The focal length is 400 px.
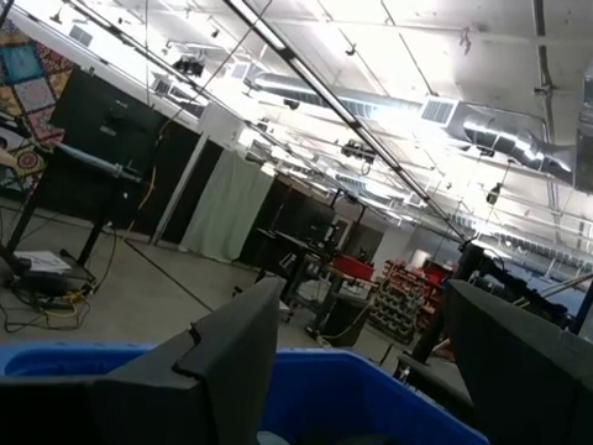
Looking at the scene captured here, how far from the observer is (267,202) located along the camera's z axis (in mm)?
5748

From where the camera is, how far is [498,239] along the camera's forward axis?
525.1cm

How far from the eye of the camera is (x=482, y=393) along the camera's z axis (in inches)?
3.25

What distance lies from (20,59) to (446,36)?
3855 millimetres

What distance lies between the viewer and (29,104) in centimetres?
400.1

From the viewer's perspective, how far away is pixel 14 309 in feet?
8.257

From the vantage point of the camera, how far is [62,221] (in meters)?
3.965

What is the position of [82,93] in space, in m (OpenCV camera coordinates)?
(-1.495, -0.905, 2.914)

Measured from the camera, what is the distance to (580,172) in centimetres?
313.4

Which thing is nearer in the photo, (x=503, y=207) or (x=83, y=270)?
(x=83, y=270)

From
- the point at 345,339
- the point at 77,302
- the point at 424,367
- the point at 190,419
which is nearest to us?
the point at 190,419

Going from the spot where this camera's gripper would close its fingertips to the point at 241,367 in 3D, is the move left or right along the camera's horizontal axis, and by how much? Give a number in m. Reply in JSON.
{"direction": "left", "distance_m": 0.029}

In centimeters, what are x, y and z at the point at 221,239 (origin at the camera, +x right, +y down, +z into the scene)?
(-101.7, 23.1, 561.4)

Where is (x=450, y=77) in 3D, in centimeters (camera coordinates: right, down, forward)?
(139.7, -131.8, 353.1)

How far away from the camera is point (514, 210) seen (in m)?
5.259

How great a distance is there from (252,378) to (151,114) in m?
3.496

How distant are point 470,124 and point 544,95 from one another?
2.010 ft

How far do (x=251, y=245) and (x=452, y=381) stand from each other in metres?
4.827

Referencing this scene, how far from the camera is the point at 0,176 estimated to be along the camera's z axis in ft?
8.198

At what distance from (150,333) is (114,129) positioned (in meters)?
1.536

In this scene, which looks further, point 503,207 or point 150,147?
point 503,207

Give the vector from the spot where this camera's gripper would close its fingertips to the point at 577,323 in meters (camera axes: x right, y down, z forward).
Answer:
(0.621, 0.209, 0.746)

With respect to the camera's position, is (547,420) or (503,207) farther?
(503,207)

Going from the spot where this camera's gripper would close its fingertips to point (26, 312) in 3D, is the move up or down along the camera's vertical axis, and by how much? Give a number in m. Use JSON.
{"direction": "down", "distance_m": 0.526}

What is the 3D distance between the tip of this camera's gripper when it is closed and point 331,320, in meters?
4.667

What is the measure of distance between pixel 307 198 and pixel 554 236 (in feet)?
10.959

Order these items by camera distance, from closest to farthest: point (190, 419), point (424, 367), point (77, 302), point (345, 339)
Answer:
point (190, 419)
point (424, 367)
point (77, 302)
point (345, 339)
